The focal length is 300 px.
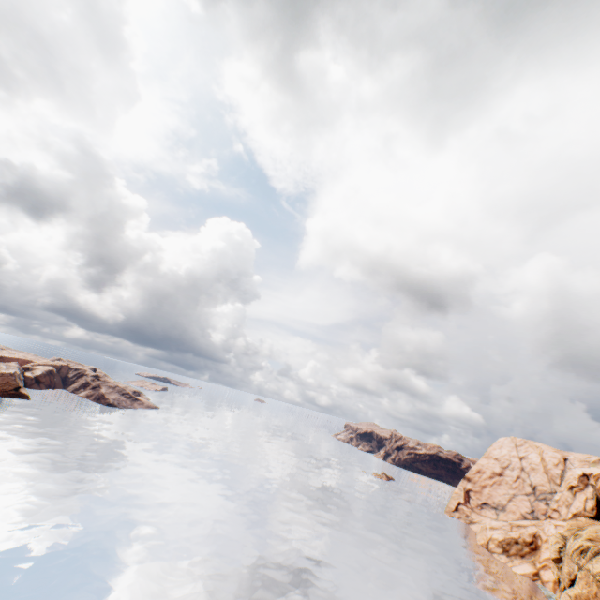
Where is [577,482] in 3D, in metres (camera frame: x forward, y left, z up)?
(72.62, -67.29, -44.14)

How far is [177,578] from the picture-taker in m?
35.5

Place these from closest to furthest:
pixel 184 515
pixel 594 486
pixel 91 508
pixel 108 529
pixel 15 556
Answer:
1. pixel 15 556
2. pixel 108 529
3. pixel 91 508
4. pixel 184 515
5. pixel 594 486

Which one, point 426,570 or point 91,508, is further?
point 426,570

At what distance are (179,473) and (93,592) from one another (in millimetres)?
39121

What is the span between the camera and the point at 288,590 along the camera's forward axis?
38.7m

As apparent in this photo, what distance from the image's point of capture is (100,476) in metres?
56.3

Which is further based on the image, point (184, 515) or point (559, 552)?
point (559, 552)

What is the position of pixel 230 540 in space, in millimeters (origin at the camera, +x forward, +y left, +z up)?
(46531, 10833, -37298)

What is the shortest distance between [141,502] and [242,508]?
18.7m

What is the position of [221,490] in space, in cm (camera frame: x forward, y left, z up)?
(6469, 1688, -4114)

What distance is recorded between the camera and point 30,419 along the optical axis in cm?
7788

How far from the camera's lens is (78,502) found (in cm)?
4597

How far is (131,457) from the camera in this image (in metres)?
70.4

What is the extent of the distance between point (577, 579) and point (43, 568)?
76497 mm

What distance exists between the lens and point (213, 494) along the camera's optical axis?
61.6m

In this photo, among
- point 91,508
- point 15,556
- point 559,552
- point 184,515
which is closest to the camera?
point 15,556

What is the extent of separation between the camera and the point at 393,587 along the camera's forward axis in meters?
45.5

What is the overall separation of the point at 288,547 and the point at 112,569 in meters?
26.3

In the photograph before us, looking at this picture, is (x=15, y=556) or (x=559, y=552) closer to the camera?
(x=15, y=556)

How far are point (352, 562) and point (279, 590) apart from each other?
17.0 m

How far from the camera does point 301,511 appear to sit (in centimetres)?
6500

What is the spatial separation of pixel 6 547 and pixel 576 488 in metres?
107
